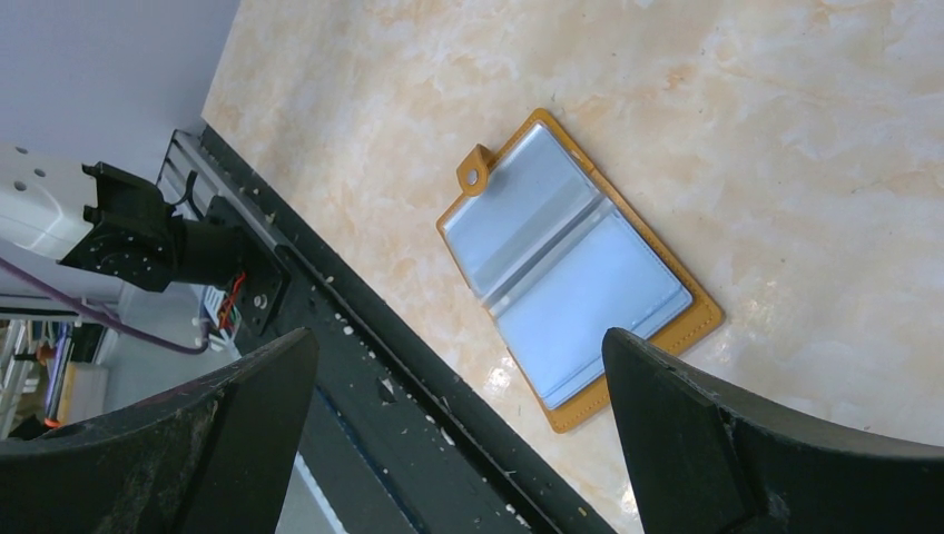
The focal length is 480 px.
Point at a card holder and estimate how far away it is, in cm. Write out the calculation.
Position in the image: (546, 234)
Opposite edges: (490, 311), (632, 211)
Apparent size = sqrt((632 - 490)^2 + (311 - 211)^2) = 174 px
True size: about 9.7 cm
Depth = focal length * true size / apparent size = 480 * 9.7 / 174 = 26.8 cm
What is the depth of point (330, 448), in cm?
36.8
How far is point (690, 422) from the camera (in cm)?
9.1
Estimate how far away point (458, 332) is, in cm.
31.2
